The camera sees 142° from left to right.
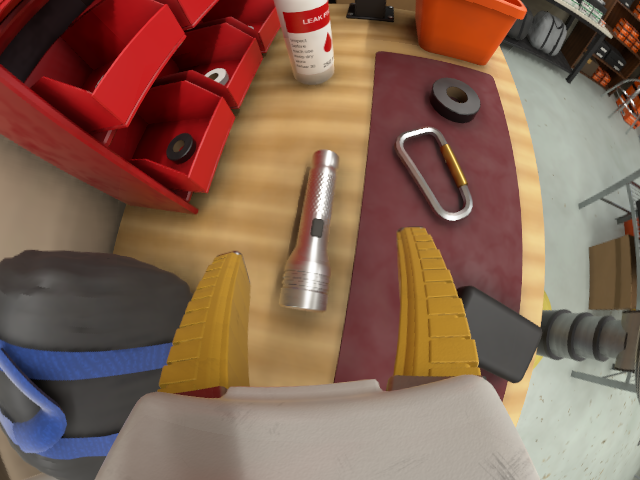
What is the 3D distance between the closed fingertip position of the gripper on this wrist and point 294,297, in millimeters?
62

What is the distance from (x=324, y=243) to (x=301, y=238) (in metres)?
0.02

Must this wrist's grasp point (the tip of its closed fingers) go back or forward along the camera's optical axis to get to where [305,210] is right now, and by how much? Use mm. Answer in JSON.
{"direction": "forward", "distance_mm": 78}

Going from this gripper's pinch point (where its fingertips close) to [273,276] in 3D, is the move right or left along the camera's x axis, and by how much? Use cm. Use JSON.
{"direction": "left", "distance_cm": 4.9}

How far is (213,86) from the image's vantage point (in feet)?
0.80

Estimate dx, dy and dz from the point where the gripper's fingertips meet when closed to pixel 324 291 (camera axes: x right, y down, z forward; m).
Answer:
(0.004, 0.032, 0.058)

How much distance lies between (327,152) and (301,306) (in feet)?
0.51

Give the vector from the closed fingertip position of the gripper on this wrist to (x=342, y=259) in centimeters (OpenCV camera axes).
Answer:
(2.3, 0.7, 9.4)

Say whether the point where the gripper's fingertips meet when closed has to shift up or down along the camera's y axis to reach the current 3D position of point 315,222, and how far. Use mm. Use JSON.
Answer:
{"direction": "up", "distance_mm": 29}

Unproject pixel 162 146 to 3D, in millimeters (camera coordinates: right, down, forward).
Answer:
(-210, -124, 285)

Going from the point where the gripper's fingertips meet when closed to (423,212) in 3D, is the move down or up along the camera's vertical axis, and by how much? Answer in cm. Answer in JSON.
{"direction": "up", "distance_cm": 4.2}

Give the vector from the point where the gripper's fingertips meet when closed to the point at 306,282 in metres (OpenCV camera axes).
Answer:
(-0.012, 0.023, 0.048)

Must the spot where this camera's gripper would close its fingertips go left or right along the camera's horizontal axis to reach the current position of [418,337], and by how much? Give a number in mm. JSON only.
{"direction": "right", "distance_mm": 29}

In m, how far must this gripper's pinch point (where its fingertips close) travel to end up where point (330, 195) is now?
0.10

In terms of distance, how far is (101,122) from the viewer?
0.13 m

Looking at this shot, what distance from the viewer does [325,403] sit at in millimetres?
44

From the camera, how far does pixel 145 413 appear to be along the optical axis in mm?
40

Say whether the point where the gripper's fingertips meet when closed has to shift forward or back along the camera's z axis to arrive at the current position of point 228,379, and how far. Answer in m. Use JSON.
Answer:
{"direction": "back", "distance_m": 0.101}

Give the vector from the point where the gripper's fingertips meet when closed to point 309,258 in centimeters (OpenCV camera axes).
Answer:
(-0.9, 0.3, 5.6)
